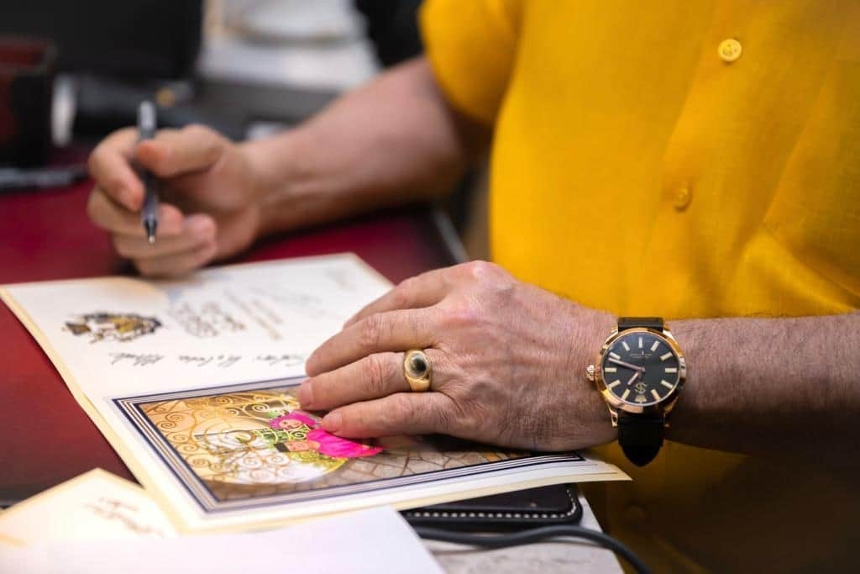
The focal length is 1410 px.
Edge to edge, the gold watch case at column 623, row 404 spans two inches.
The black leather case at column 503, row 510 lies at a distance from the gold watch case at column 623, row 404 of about three inches.
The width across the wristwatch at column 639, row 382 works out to two inches.
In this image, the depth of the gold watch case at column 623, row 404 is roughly twenty-eight inches.
